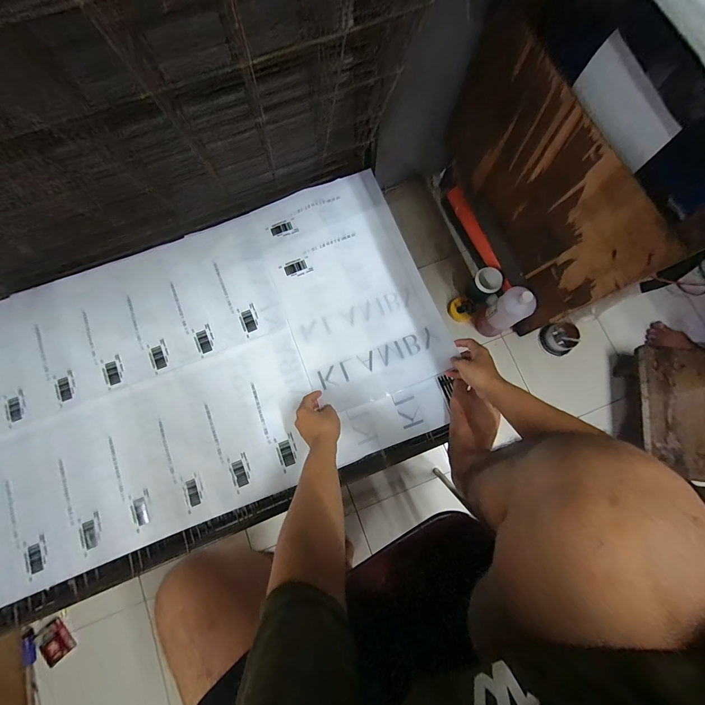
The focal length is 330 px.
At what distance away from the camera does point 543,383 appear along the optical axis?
3.291 ft

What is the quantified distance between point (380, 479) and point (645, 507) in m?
0.795

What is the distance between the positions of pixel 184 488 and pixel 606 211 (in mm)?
932

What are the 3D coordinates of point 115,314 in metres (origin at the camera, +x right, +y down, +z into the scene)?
(-0.506, -0.081, 0.703)

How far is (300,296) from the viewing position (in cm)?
70.0

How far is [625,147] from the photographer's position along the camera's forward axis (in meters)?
0.590

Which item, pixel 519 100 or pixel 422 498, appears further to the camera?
pixel 422 498

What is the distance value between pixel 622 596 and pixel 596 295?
658 millimetres

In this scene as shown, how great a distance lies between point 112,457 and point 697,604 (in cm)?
80.3

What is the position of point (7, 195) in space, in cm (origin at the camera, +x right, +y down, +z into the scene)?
(-64.4, -29.2, 61.3)

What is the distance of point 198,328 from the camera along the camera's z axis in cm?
69.7

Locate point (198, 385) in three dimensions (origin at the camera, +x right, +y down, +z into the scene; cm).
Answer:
(-31.1, 6.7, 66.5)

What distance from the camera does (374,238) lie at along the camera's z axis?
2.384ft

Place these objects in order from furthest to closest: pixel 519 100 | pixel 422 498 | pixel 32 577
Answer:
pixel 422 498 > pixel 519 100 > pixel 32 577

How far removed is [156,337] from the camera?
693mm

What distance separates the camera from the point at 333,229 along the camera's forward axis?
73.5 centimetres

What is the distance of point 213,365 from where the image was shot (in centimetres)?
67.7

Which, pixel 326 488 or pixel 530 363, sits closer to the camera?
pixel 326 488

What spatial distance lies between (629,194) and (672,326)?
0.764 m

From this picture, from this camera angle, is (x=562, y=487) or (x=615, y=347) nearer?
(x=562, y=487)

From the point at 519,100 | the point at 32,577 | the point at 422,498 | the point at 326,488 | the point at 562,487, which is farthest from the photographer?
the point at 422,498

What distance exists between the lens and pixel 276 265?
0.717 meters

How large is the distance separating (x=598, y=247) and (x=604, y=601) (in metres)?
0.647
